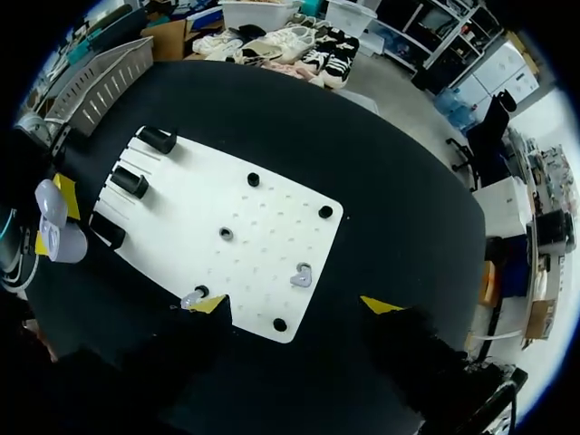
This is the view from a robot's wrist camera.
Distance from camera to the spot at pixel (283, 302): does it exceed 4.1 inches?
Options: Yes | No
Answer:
Yes
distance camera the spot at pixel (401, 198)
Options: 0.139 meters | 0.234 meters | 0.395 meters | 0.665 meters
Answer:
0.234 meters
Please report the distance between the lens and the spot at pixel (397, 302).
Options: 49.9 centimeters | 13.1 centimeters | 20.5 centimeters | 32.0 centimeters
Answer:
20.5 centimeters
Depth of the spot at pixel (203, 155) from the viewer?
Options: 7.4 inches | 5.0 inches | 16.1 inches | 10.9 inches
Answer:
7.4 inches
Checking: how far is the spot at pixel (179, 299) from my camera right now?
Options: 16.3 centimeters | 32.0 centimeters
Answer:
16.3 centimeters
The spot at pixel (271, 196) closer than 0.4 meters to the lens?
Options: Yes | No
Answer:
Yes
